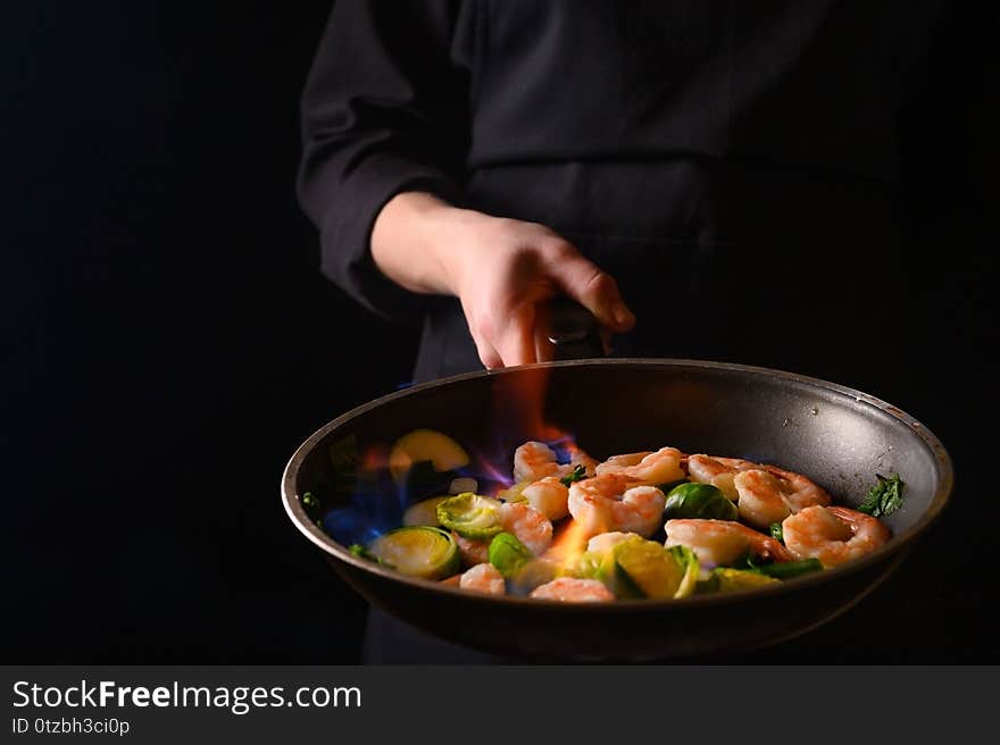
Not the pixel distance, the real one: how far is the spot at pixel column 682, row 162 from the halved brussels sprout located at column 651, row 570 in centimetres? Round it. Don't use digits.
thirty-four centimetres
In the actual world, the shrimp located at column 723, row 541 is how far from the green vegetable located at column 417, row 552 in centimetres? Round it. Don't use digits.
thirteen centimetres
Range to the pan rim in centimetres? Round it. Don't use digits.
fifty-five centimetres
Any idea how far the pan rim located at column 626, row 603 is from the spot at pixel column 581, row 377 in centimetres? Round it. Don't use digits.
twenty-two centimetres
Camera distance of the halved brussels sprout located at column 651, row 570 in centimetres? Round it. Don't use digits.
sixty-two centimetres
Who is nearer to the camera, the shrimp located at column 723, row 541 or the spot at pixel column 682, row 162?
the shrimp located at column 723, row 541
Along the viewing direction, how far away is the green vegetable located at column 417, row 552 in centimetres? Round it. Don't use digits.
sixty-seven centimetres
